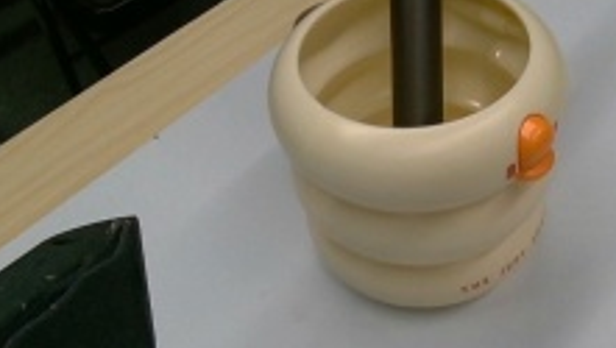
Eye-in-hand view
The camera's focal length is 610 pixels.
Estimate how far from the lens the point at [530, 79] is. Roughly is fine. Say it as you would aloud.
One hundred eighty-six millimetres.
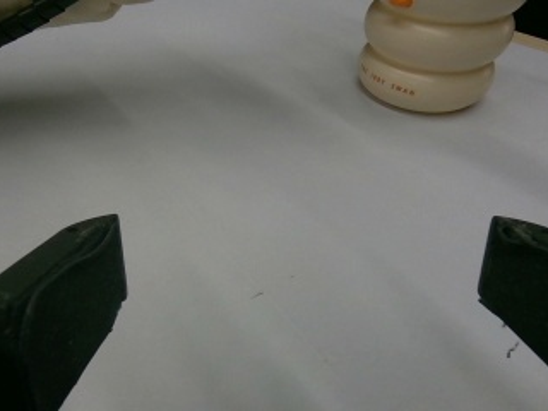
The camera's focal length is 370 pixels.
Estimate how far from the lens the point at [216, 122] is. Roughly is fine. Say it as you would aloud.
Two hundred eighty millimetres.
